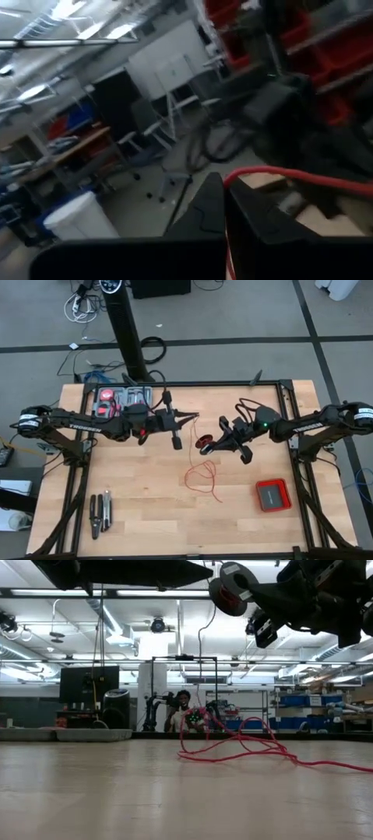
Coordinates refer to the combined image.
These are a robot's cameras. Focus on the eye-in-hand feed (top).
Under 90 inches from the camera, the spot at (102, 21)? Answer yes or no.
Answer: No
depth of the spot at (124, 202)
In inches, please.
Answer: About 139.5 inches.
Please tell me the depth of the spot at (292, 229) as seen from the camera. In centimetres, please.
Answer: The camera is 5.9 centimetres from the spot at (292, 229).
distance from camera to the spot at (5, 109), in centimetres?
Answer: Roughly 524.6 centimetres from the viewpoint.
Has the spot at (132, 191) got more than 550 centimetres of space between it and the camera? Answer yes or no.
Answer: No
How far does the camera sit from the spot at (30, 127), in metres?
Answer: I'd say 5.461 metres.
